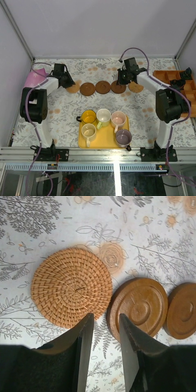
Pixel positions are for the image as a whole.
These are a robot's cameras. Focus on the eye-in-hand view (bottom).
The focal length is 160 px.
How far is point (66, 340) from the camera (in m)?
0.084
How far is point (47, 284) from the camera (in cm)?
17.7
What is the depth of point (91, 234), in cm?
19.2
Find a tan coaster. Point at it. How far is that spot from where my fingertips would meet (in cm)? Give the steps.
Where the fingertips would meet: pixel (105, 315), depth ≈ 14.9 cm
Tan coaster: pixel (71, 293), depth ≈ 19.1 cm
Forward = object depth - fingertip depth = 19.1 - 14.9 = 4.2 cm
Right of the fingertips ≈ -4.2 cm
Down from the fingertips ≈ -2.1 cm
Straight-line distance = √(forward² + right² + down²) = √(4.2² + (-4.2)² + (-2.1)²) = 6.3 cm
